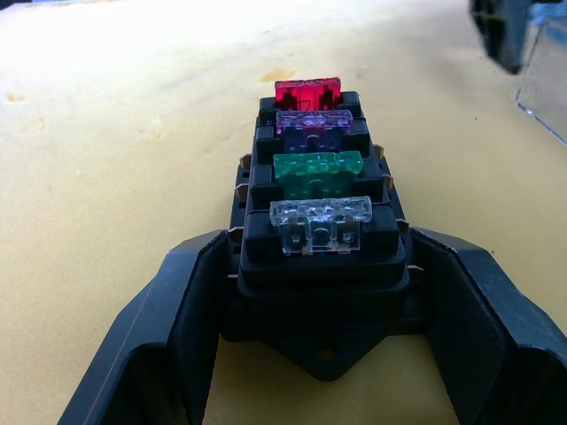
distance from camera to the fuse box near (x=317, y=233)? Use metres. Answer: It's about 0.074 m away.
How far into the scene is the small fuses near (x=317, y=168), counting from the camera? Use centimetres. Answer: That's 8.6 cm.
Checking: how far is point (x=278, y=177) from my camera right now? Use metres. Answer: 0.086 m.
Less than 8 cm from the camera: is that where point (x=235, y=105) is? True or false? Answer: false
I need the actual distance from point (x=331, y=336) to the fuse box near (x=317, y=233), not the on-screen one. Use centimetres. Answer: About 2.4 cm.
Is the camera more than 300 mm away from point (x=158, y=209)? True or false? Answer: false
